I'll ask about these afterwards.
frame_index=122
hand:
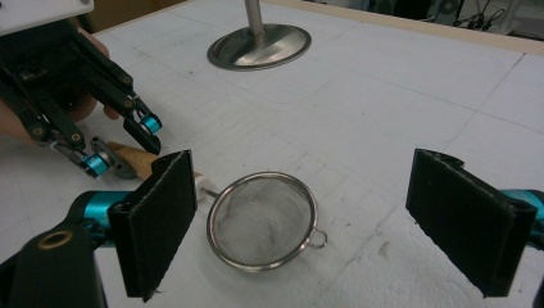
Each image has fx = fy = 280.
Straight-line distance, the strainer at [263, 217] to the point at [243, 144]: 7.9 cm.
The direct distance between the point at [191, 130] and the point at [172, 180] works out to 19.7 cm.
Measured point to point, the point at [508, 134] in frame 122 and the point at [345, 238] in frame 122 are 16.1 cm apart.
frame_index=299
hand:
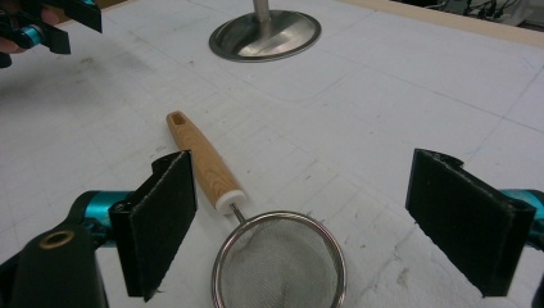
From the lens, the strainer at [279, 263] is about 16.1 cm away.
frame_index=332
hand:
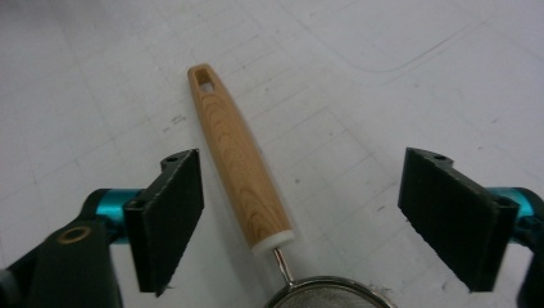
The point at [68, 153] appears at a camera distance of 16.9 cm.
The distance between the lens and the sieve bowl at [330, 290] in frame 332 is 12.7 cm.
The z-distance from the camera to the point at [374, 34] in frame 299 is 33.8 cm.
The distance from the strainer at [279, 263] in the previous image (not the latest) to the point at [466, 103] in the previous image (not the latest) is 20.7 cm.
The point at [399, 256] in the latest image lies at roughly 13.2 cm from the camera.
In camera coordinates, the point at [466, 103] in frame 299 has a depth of 23.5 cm.
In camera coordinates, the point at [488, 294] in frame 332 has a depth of 12.3 cm.
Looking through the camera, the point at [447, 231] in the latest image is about 7.9 cm away.
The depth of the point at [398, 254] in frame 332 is 13.2 cm.
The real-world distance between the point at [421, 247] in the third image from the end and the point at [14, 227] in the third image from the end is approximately 28.7 cm.
